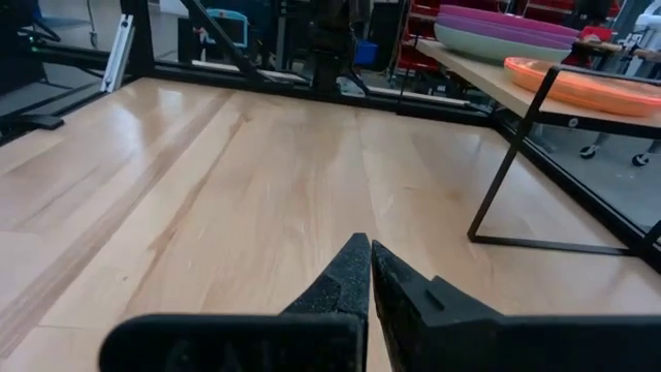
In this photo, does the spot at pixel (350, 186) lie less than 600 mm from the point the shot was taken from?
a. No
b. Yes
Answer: b
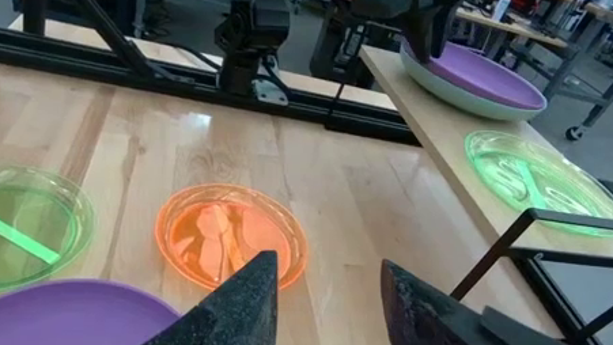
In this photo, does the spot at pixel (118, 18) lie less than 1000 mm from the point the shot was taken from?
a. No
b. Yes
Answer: a
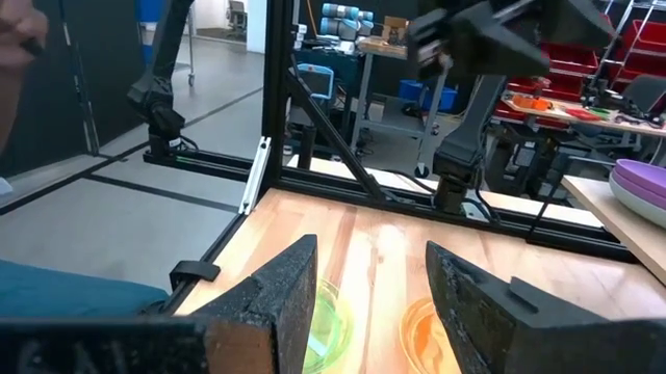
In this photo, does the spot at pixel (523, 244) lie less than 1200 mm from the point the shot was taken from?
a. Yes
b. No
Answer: a
